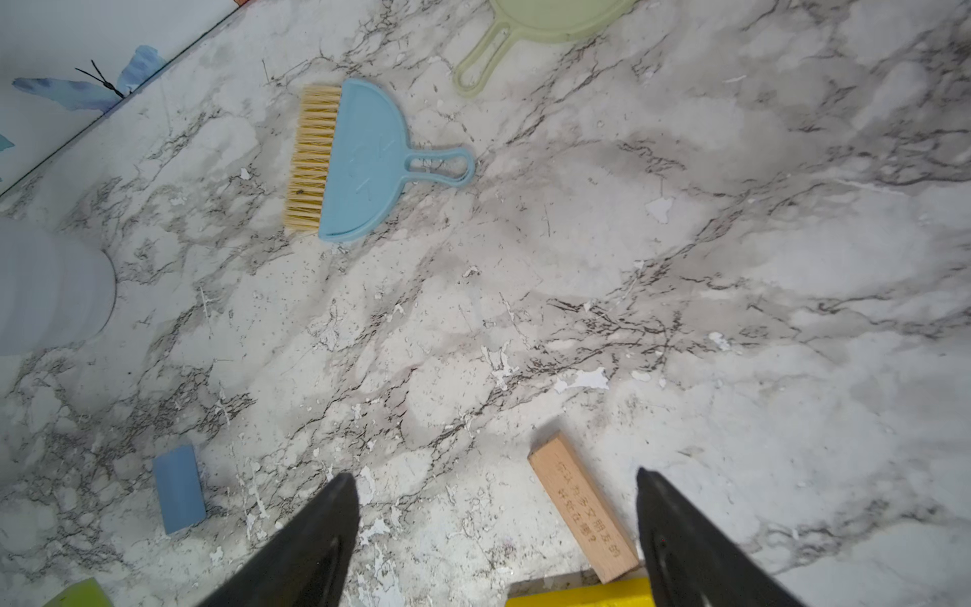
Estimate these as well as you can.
1. Across, is the tan block bigger than 10 mm?
Yep.
2. What's the camera's distance to the tan block? [mm]
200
